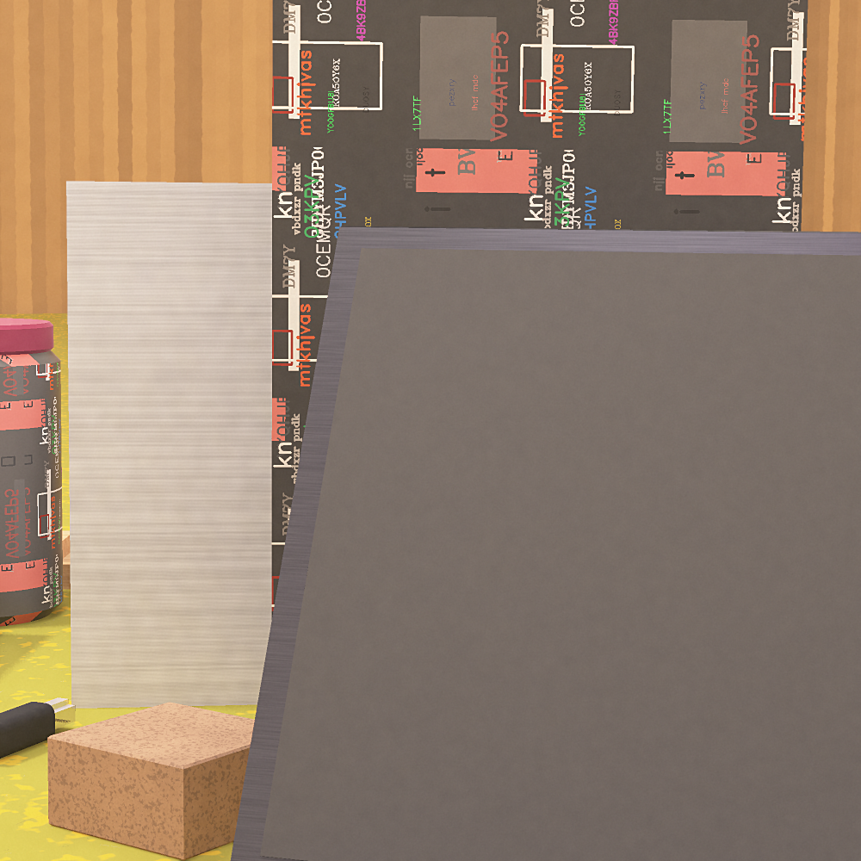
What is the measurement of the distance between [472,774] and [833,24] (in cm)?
475.8

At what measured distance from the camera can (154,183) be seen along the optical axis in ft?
2.643

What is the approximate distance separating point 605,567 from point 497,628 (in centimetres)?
3.7

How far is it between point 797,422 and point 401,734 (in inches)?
5.93

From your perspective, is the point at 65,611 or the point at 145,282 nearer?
the point at 145,282

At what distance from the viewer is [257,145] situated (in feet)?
14.060

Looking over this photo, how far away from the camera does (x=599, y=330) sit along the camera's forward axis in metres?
0.615

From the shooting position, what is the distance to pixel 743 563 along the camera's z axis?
57.5 cm

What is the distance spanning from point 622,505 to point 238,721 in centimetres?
17.4

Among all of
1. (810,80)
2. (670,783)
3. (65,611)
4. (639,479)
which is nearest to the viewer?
(670,783)

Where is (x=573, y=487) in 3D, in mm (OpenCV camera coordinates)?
(44, 17, 596)

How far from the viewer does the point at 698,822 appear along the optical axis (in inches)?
21.59

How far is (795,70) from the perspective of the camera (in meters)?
0.739

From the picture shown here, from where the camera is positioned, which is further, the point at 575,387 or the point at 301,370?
the point at 301,370

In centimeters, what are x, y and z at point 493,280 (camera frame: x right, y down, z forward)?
(2.0, -4.8, 63.1)

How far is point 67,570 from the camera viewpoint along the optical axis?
1.085 m

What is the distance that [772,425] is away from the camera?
59.0 centimetres
